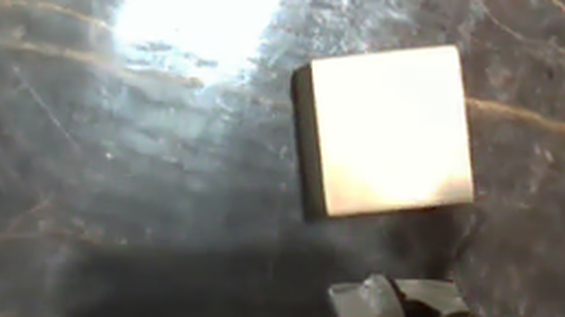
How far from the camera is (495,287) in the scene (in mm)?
384

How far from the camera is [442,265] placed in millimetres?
382

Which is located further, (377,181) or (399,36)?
(399,36)

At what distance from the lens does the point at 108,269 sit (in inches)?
14.50

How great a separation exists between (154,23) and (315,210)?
0.092 meters

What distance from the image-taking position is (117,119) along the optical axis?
1.200 ft

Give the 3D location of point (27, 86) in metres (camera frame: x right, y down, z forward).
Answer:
(-0.094, -0.026, 0.361)

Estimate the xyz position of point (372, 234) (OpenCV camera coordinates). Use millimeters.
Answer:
(34, 28, 379)

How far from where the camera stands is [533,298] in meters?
0.386

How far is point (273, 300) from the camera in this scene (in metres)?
0.376

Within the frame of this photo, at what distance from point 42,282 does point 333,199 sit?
0.116 meters

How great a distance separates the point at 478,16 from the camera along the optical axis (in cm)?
37.9

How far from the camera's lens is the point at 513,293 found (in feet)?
1.264

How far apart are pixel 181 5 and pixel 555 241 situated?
16.6 cm

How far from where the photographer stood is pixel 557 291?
387 millimetres

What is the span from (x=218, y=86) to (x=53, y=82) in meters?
0.061

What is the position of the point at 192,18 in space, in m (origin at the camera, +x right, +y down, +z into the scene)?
(-0.034, -0.052, 0.367)

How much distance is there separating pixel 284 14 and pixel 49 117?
0.314 ft

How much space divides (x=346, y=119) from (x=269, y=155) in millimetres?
55

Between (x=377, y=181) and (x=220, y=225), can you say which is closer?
(x=377, y=181)
